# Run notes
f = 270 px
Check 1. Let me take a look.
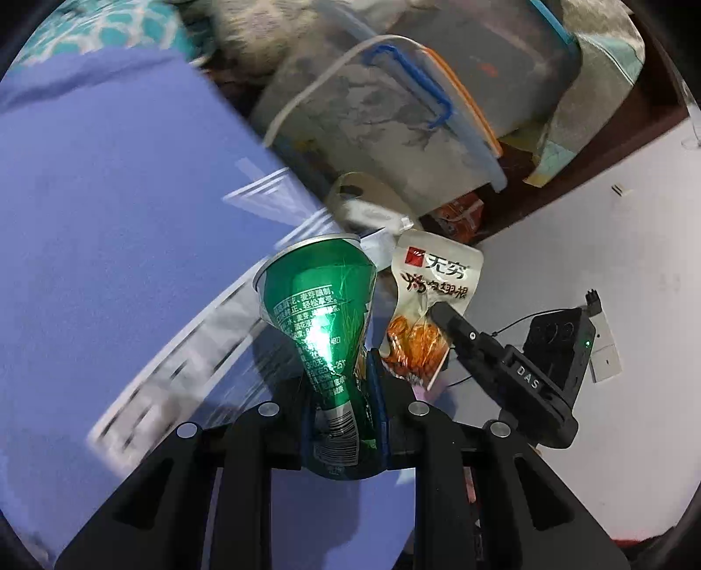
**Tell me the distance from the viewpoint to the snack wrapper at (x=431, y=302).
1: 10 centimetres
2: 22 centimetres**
2

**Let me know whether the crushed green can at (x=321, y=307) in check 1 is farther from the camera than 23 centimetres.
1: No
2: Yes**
1

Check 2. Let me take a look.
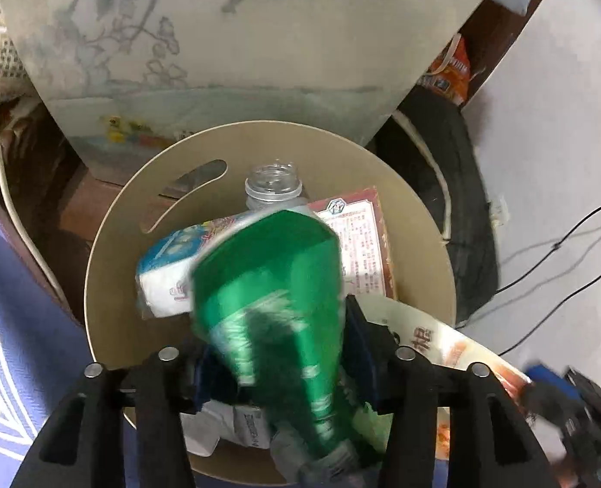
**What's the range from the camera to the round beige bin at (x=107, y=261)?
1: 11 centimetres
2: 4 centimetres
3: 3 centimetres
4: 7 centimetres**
1

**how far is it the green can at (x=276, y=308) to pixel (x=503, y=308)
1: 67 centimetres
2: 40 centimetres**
1

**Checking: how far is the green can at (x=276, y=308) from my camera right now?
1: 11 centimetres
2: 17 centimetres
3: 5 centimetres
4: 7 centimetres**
4

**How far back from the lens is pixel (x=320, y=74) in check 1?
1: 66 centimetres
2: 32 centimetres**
2

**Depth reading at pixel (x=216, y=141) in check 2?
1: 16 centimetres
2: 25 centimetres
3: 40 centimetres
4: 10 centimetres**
1

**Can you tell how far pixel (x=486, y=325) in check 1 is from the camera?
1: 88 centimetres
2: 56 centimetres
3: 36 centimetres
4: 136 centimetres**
1

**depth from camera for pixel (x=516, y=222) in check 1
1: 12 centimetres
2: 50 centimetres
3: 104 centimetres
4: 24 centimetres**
3

